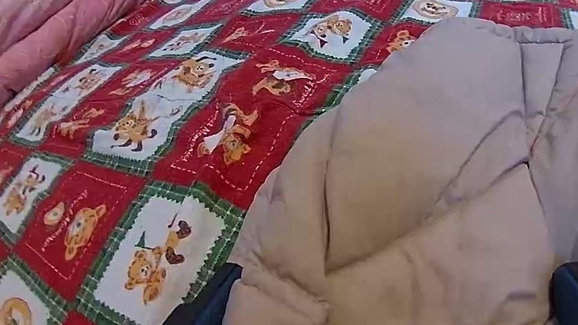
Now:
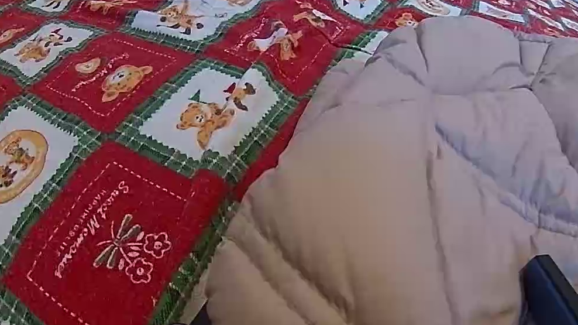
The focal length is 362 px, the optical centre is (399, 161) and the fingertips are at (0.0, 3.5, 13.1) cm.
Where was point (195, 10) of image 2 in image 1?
[152, 110]
